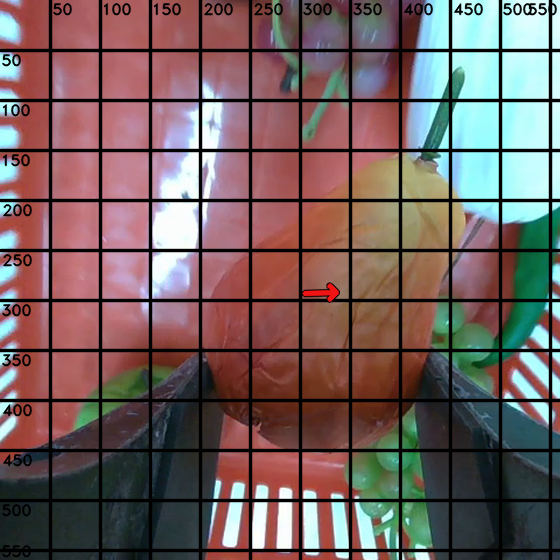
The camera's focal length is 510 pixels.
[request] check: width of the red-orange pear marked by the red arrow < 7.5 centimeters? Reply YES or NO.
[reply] YES
